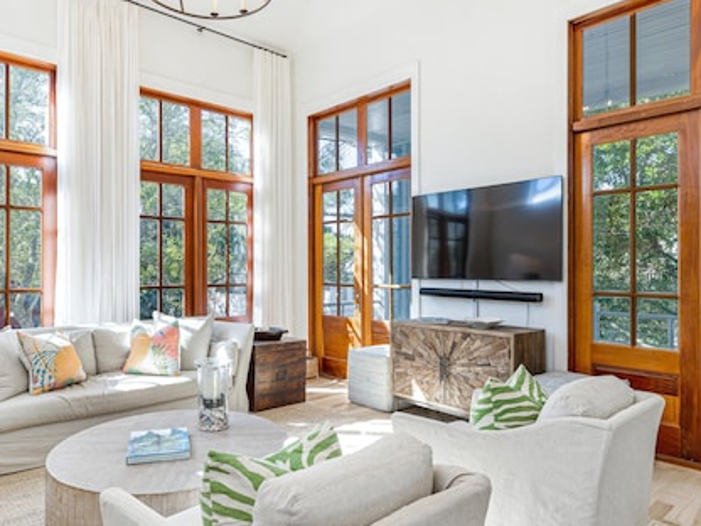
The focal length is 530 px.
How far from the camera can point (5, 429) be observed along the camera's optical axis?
3071 mm

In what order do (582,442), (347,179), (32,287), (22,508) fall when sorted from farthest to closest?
(347,179)
(32,287)
(22,508)
(582,442)

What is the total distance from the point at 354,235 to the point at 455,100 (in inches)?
69.6

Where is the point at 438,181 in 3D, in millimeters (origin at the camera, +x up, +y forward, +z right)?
(730, 4865, 780)

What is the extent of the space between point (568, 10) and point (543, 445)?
11.1ft

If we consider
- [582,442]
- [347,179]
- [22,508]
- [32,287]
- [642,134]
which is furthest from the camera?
[347,179]

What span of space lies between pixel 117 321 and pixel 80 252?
0.71m

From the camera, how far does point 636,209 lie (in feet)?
12.4

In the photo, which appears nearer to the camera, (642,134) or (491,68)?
(642,134)

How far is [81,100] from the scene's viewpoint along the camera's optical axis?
455 cm

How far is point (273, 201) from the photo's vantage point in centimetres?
606

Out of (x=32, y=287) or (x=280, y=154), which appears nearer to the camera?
(x=32, y=287)

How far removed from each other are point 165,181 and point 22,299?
1.76 m

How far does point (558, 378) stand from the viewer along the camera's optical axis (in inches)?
146

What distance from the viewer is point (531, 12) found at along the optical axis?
4.25 m

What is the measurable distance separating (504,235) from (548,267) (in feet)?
1.41

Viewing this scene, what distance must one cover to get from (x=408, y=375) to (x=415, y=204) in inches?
61.2

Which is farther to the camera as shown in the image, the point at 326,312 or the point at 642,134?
the point at 326,312

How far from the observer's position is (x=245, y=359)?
4408mm

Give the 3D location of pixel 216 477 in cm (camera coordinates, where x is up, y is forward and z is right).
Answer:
(-52, 126, -33)

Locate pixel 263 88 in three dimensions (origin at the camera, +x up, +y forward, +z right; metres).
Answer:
(1.99, 6.06, -1.00)

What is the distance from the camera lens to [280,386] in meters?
4.74

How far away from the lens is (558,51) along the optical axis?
4099 mm
